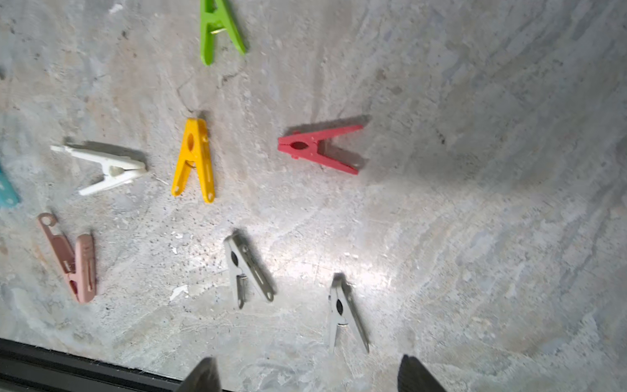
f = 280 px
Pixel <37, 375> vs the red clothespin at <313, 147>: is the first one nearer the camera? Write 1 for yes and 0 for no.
0
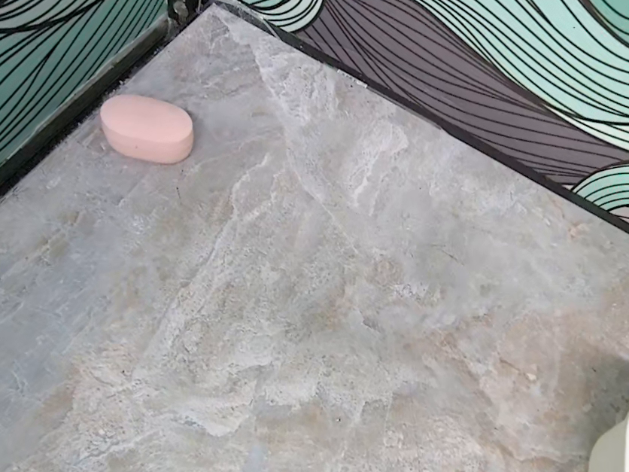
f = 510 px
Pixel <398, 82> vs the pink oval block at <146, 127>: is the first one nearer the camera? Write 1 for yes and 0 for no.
0
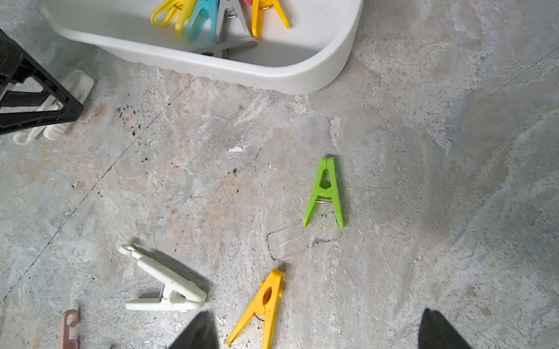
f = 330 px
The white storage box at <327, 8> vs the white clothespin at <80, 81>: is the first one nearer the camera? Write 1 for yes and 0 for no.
1
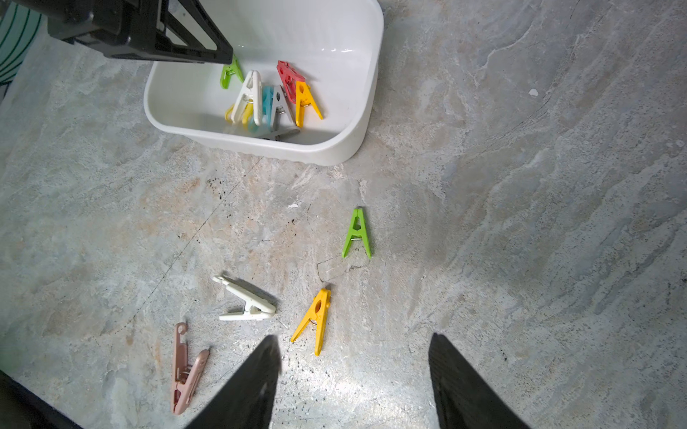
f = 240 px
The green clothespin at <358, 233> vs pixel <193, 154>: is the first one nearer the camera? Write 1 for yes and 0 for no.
1
